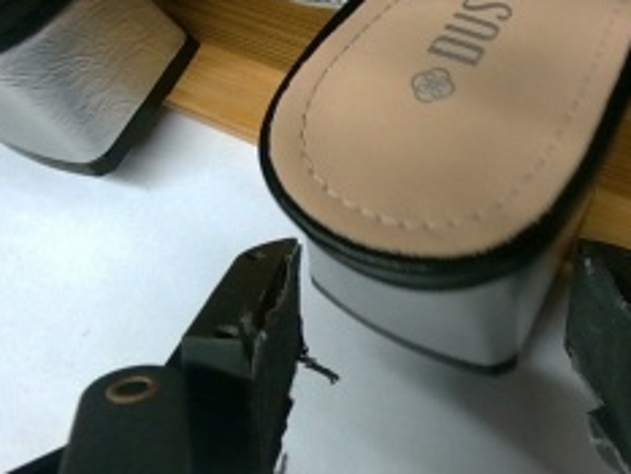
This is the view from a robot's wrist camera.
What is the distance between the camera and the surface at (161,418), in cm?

roughly 6.3 centimetres

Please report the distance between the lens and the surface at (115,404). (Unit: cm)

roughly 6.6 centimetres

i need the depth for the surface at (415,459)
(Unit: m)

roughly 0.131 metres

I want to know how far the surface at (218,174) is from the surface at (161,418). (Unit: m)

roughly 0.117 metres

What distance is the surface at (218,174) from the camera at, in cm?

roughly 17.3 centimetres

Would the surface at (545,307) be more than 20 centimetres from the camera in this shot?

no

